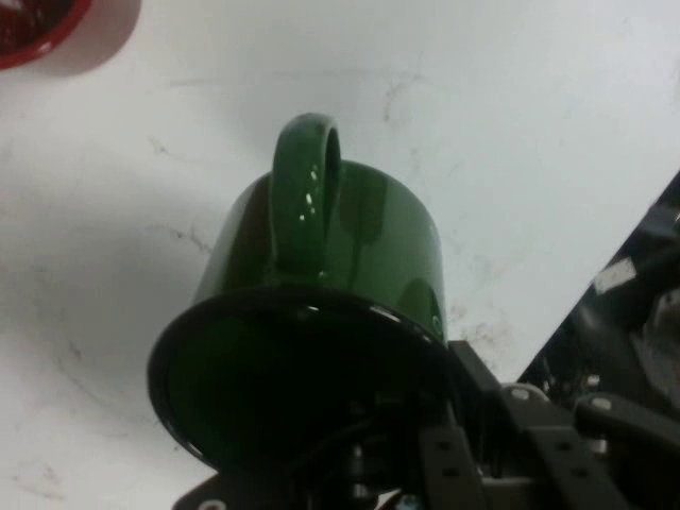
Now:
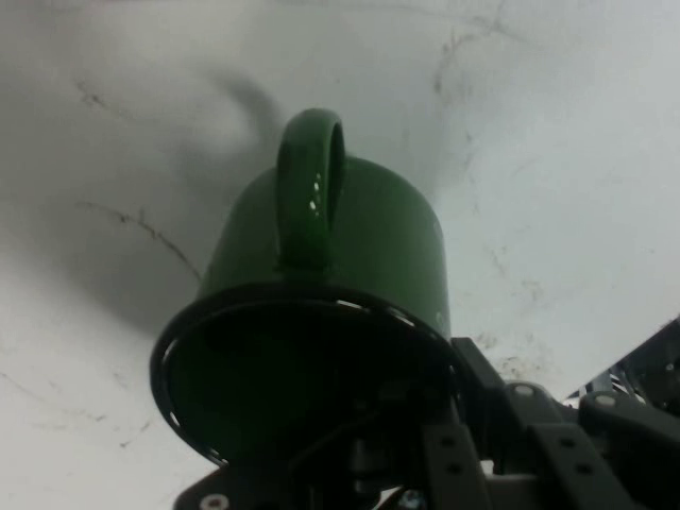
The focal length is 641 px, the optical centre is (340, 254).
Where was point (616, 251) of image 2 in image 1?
[535, 225]
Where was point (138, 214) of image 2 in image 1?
[190, 231]
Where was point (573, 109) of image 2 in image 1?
[478, 124]
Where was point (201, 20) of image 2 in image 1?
[232, 91]
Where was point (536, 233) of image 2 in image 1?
[474, 216]
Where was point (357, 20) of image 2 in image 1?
[330, 81]
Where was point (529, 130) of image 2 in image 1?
[453, 141]
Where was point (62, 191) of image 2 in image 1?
[137, 219]
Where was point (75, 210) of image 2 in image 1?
[146, 233]
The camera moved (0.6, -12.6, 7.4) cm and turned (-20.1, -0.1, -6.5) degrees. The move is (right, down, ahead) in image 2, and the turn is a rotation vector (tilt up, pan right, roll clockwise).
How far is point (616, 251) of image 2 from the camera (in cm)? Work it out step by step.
In image 1: (535, 225)
Lens distortion: small
Without the rotation = (535, 225) rotated by (20.1, 0.1, 6.5) degrees = (567, 12)
Shift in y = 12 - 251 = -239 px
Pixels from centre = 12 - 254 = -242 px
Depth = (focal length * move down - pixels from centre * move ahead) / shift = (641 * (-12.6) - (-242) * 7.4) / (-239) = (-8076.6 - (-1790.8)) / (-239) = -6285.8 / (-239) = 26.3 cm
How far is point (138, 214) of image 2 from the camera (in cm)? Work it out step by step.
In image 1: (190, 231)
Lens distortion: small
Without the rotation = (190, 231) rotated by (20.1, 0.1, 6.5) degrees = (196, -26)
Shift in y = -26 - 214 = -240 px
Pixels from centre = -26 - 254 = -280 px
Depth = (focal length * move down - pixels from centre * move ahead) / shift = (641 * (-12.6) - (-280) * 7.4) / (-240) = (-8076.6 - (-2072)) / (-240) = -6004.6 / (-240) = 25.0 cm
